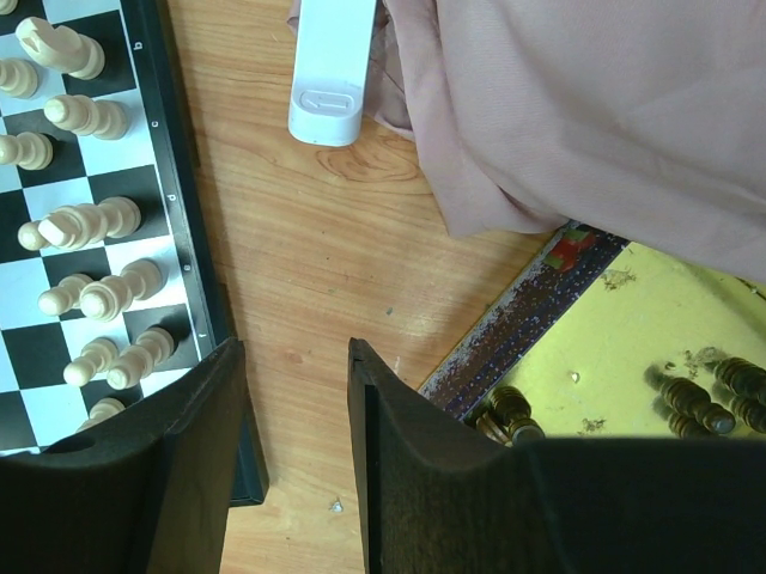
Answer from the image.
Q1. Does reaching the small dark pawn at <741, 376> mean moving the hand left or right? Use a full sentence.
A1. From the hand's current position, the small dark pawn at <741, 376> is to the right.

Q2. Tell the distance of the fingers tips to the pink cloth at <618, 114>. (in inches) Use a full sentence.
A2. From the fingertips, the distance to the pink cloth at <618, 114> comes to 4.3 inches.

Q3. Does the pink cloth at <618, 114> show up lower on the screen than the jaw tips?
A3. No.

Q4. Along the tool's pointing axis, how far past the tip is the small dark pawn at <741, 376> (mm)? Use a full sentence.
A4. Moving straight along its axis, the tool tip reaches the level of the small dark pawn at <741, 376> after 34 millimeters.

